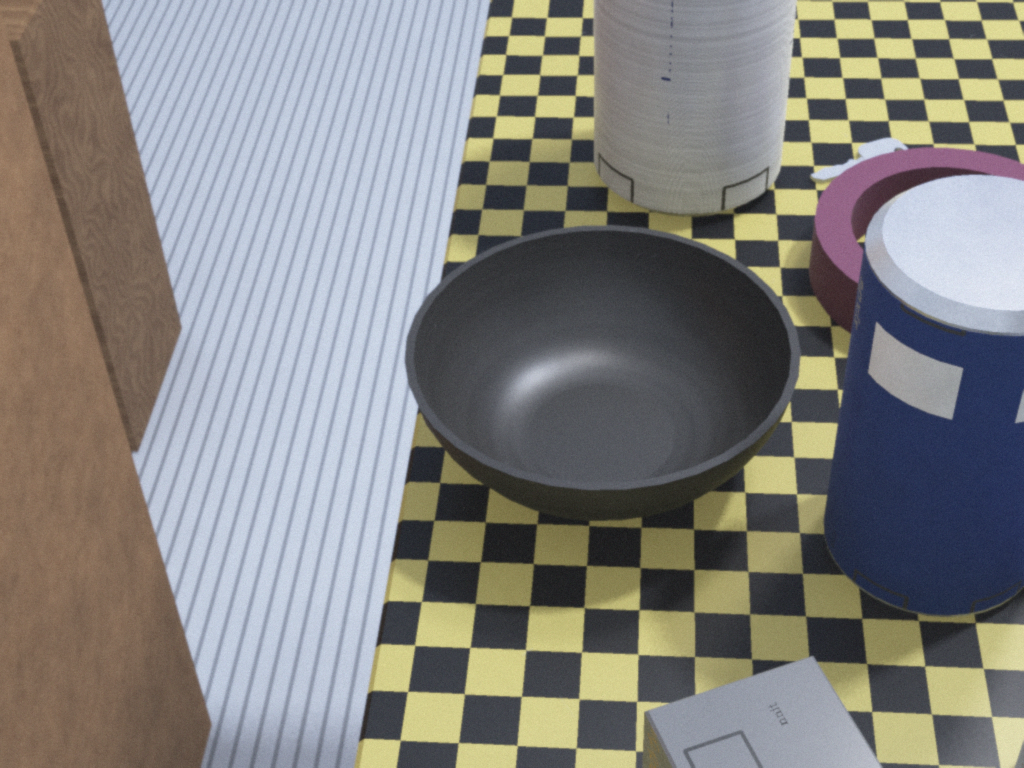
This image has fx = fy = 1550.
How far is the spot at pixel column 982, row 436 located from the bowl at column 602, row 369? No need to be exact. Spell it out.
seventeen centimetres

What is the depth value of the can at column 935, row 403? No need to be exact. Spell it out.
forty-one centimetres

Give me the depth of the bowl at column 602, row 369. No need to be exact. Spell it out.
fifty-five centimetres

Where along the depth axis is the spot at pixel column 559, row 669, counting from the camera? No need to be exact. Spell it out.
forty-six centimetres

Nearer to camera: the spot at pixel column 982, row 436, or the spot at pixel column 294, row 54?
the spot at pixel column 982, row 436

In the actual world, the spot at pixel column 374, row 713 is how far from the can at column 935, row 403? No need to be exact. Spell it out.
eighteen centimetres

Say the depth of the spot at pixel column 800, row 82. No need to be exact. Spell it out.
sixty-nine centimetres

